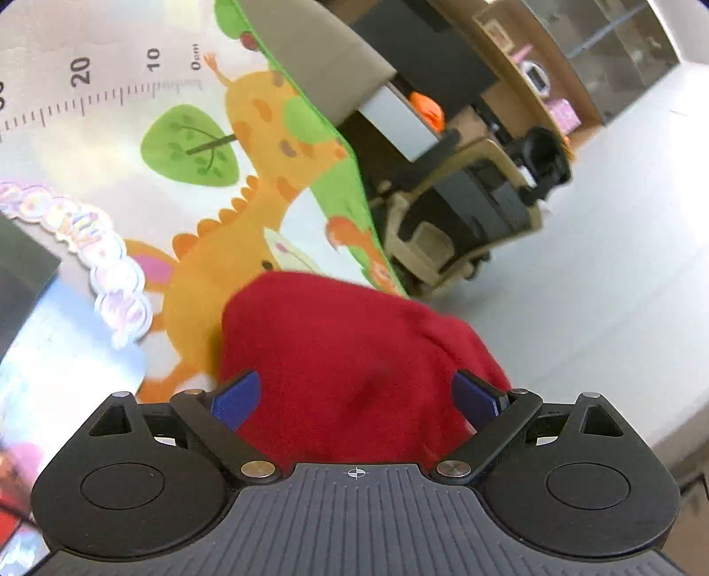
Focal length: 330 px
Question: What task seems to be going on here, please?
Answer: The gripper seems to be handling a piece of red fabric over a patterned mat.

Question: Is the spot at pixel column 513, row 295 more distant from the camera than 100 centimeters?
Answer: Yes.

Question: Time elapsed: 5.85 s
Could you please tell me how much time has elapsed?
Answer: The time elapsed is 5.85 s.

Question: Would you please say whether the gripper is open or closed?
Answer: The gripper is open, with a wide gap between its two fingers.

Question: What's the camera's distance to the play mat near column 133, row 200? Roughly is fine.
Answer: 24 centimeters.

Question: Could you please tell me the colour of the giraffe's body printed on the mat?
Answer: The giraffe's body is orange-yellow.

